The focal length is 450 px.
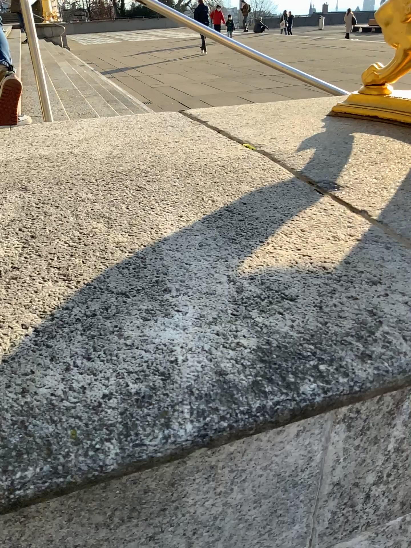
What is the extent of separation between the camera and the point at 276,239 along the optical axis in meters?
0.70

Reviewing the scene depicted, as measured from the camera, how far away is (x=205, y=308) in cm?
56

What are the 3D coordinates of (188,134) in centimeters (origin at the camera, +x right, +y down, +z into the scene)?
(-5, -38, 129)

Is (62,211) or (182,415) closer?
(182,415)

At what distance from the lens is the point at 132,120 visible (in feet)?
4.98

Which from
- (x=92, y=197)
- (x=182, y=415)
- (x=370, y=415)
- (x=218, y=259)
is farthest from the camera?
(x=92, y=197)

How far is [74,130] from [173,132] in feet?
1.04

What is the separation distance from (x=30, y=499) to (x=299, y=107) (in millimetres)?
1579

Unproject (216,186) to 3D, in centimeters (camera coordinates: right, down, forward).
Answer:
(2, -16, 90)

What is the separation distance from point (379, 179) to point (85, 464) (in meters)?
0.79

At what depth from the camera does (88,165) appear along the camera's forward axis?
3.42 ft

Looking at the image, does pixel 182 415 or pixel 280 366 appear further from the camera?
pixel 280 366

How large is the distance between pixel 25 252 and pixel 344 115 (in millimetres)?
1159

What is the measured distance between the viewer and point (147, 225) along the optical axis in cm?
75

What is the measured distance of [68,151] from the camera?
3.79 feet

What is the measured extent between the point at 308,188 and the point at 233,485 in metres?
0.55

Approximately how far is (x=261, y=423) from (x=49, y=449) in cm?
19

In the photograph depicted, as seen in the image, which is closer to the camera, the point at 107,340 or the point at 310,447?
the point at 107,340

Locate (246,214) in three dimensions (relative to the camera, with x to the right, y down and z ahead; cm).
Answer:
(7, -9, 78)

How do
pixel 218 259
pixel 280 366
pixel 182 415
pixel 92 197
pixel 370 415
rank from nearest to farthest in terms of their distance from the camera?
pixel 182 415
pixel 280 366
pixel 218 259
pixel 370 415
pixel 92 197

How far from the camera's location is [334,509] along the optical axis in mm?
809

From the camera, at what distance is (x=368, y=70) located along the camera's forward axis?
4.65ft

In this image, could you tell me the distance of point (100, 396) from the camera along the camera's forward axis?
0.44 meters
